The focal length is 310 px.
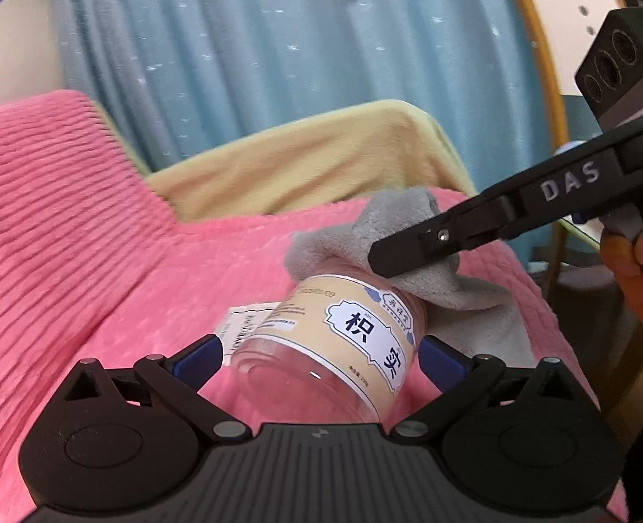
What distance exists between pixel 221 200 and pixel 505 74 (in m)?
0.663

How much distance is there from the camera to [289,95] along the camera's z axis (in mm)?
606

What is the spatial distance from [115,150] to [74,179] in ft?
0.473

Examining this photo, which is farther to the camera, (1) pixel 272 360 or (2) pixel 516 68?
(2) pixel 516 68

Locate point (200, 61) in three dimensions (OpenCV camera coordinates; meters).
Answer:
(-0.291, -0.479, 0.587)

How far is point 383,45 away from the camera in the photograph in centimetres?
51.4

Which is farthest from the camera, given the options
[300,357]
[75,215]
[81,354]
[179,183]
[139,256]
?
[179,183]

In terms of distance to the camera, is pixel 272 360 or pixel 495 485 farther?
pixel 272 360

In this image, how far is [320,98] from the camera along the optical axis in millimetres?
606

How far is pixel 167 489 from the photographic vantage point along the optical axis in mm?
38

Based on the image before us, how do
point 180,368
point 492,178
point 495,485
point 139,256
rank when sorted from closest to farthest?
1. point 495,485
2. point 180,368
3. point 139,256
4. point 492,178

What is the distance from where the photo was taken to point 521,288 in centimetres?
24.2

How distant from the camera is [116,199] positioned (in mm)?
456

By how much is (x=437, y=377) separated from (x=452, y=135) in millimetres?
642

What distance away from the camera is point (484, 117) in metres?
0.565

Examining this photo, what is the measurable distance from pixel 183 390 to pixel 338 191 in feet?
1.609

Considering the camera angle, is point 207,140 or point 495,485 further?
point 207,140

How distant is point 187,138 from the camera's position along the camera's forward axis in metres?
0.691

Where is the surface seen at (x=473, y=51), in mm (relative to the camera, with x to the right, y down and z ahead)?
(326, -454, 493)

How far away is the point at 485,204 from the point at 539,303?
196 millimetres

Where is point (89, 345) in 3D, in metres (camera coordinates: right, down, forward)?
(-0.295, 0.106, 0.300)

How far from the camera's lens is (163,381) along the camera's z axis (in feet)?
0.250

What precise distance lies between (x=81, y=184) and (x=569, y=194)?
57.5cm
